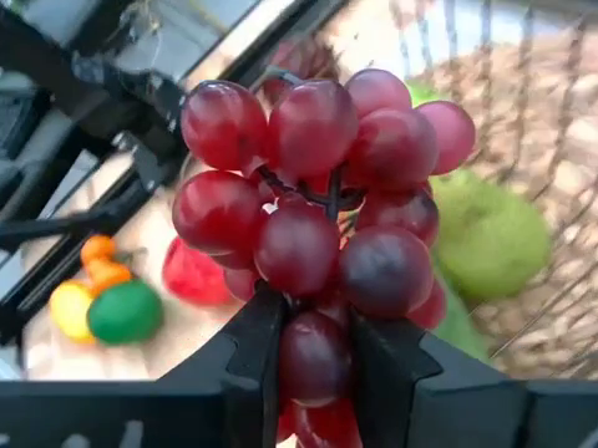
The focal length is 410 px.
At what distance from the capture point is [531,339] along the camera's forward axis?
261 millimetres

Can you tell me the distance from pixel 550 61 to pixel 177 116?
0.436 m

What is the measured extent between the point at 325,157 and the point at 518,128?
30.5 centimetres

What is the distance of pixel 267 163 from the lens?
94 mm

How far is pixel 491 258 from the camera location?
24.1cm

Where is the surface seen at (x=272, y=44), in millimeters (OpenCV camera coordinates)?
(-40, -260, 580)

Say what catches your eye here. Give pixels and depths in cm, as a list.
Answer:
- grapes [315, 204]: 9.2 cm

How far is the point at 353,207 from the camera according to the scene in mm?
94

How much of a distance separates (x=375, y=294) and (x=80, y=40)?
0.823 m

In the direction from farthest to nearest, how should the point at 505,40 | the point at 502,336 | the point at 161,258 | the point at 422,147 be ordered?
1. the point at 161,258
2. the point at 505,40
3. the point at 502,336
4. the point at 422,147

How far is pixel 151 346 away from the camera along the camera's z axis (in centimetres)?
43.6

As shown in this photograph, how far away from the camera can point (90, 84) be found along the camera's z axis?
43.3cm

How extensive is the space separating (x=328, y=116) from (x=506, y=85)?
33.7 centimetres

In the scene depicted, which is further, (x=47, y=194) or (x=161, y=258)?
(x=47, y=194)

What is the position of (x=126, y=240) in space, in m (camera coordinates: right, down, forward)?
(-0.245, 0.024, 0.555)

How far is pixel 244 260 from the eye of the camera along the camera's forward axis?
0.316 feet

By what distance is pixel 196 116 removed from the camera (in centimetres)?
8.8
